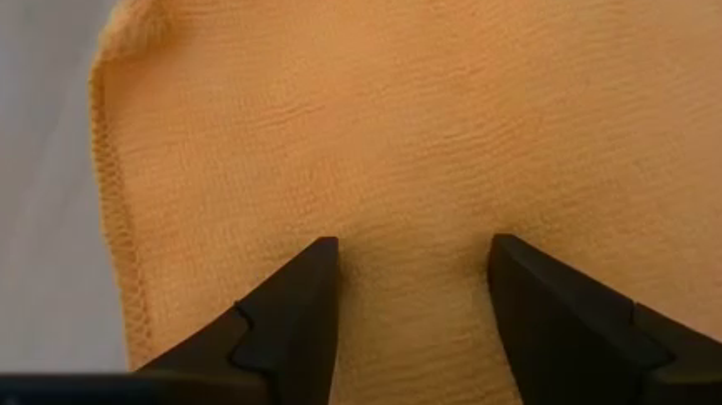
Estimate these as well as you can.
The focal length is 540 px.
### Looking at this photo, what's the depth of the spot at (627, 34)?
113mm

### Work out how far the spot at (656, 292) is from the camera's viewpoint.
101mm

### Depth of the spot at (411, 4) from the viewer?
122mm

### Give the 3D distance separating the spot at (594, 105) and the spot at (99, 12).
129mm

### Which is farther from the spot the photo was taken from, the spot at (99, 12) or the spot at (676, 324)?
the spot at (99, 12)

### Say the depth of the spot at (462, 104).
112mm

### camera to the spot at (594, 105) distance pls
109mm

